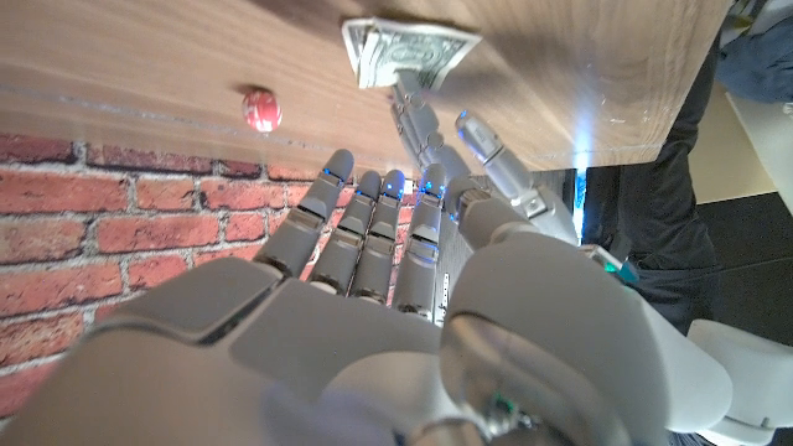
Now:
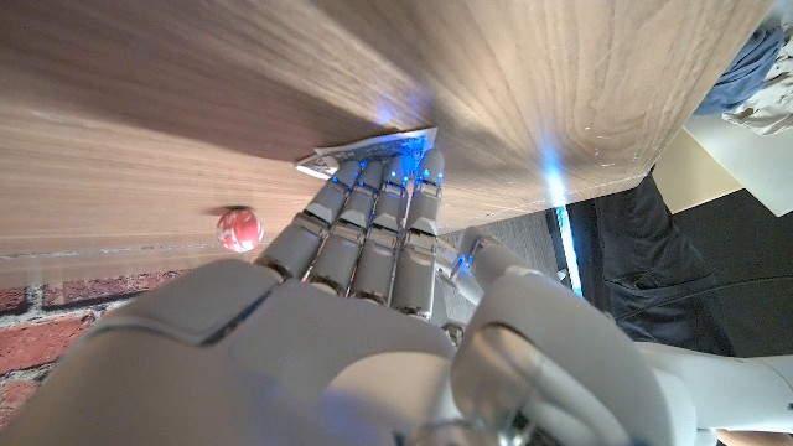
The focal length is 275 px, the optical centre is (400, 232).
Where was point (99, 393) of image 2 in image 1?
on the gripper
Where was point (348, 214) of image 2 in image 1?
moved
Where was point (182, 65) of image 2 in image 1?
out of view
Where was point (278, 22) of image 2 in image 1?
out of view
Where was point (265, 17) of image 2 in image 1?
out of view
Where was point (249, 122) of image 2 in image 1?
out of view
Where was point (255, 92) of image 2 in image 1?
out of view
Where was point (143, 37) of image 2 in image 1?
out of view
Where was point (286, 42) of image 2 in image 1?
out of view
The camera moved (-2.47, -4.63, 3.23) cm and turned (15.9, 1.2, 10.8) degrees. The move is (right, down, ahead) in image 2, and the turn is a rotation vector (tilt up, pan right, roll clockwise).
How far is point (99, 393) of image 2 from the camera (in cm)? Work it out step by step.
Same point in image 1: it moves with the camera, so can't triangulate
Depth by eye ≈ 4.4 cm
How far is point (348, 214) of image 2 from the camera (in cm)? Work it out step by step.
Same point in image 1: it moved, so can't triangulate
Depth by eye ≈ 11.3 cm
